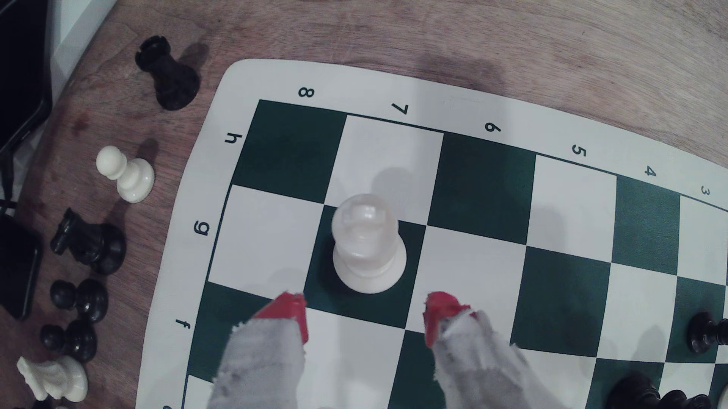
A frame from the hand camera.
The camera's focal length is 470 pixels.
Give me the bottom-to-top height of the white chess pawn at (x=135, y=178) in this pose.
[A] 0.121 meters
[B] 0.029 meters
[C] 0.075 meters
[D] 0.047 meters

B

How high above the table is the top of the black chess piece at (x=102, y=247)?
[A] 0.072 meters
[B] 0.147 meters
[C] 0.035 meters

C

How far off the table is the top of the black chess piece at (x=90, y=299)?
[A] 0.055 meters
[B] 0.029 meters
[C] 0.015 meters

B

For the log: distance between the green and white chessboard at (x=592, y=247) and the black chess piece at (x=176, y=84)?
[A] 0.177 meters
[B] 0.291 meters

A

